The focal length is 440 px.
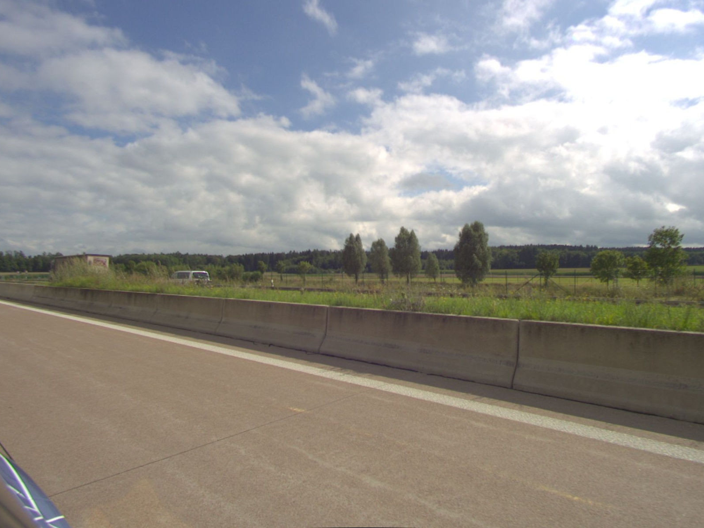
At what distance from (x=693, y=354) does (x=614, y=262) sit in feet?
199

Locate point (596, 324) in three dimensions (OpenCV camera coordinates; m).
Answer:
(2.72, 0.66, 4.79)

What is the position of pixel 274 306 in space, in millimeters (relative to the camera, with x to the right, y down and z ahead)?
(-1523, 810, 8782)

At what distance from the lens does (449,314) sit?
20.2 feet

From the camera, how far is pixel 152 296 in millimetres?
12808

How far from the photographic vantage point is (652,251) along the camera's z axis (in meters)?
44.4

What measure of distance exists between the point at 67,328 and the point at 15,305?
12.2 meters

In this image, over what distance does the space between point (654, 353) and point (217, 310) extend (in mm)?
8595

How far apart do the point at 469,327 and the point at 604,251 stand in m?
61.2

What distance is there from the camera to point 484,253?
251 feet

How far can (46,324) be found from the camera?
13075mm

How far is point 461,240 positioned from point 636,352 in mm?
76263

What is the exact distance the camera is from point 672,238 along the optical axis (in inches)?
1699

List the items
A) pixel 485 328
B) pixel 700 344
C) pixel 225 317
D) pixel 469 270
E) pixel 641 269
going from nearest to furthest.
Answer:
pixel 700 344, pixel 485 328, pixel 225 317, pixel 641 269, pixel 469 270

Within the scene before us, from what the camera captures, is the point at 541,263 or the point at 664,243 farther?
the point at 541,263

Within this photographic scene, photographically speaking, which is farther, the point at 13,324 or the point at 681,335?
the point at 13,324

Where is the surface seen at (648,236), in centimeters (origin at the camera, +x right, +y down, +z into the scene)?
(3127, -284, 4510)

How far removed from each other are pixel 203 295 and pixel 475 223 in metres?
71.5

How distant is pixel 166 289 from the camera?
13122 mm

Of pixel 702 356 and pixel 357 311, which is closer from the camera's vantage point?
pixel 702 356

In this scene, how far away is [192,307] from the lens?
11108 millimetres

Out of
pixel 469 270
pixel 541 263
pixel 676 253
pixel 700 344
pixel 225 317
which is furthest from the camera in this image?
pixel 469 270

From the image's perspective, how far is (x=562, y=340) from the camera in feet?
16.3
